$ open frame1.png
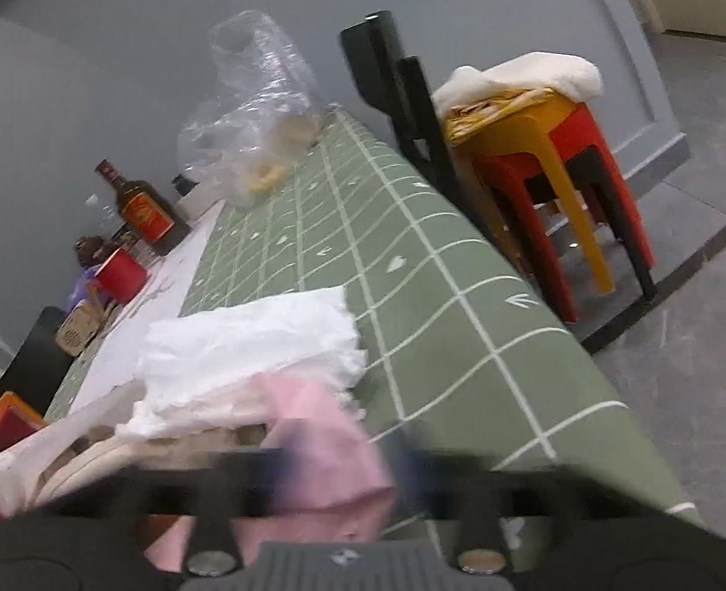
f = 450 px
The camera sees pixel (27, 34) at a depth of 75 centimeters.
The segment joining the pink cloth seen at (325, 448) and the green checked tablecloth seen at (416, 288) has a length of 15 centimeters.
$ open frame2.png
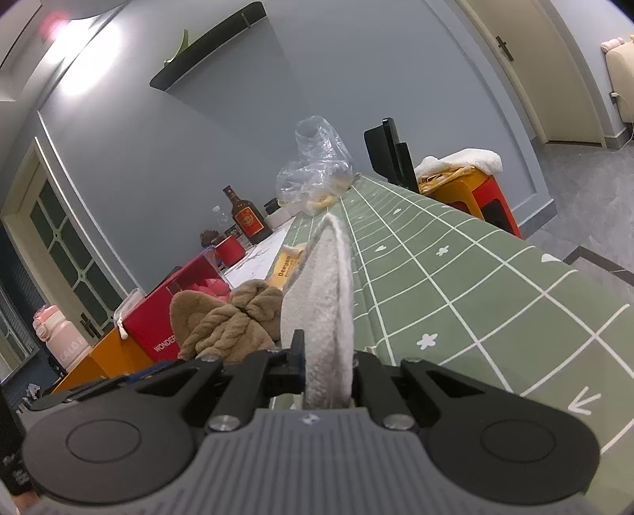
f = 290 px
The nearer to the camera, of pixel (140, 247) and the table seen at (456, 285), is the table seen at (456, 285).
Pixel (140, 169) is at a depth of 118 centimeters.
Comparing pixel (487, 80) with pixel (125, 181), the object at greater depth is pixel (125, 181).
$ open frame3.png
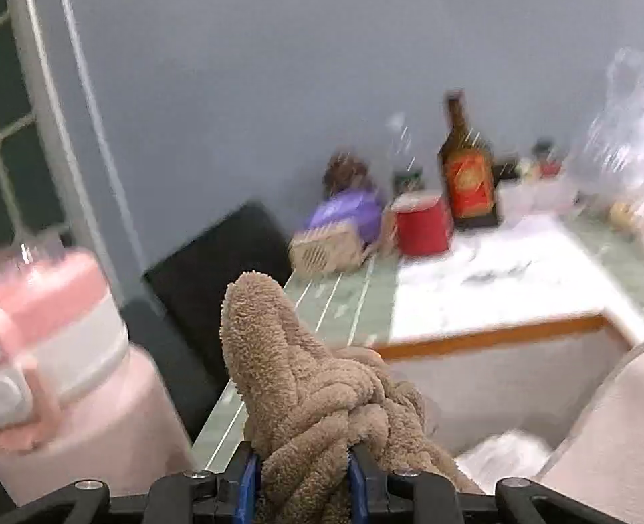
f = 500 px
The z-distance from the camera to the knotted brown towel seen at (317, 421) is 13 centimeters.
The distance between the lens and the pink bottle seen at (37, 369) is 14 centimeters.
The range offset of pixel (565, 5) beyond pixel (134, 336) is 36 centimeters.
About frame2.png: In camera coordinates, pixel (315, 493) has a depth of 4 centimeters.
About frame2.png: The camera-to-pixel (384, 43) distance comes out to 98 centimeters.
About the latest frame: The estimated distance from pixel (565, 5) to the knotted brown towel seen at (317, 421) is 107 centimeters.
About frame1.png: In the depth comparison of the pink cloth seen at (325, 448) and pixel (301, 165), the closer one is the pink cloth seen at (325, 448).
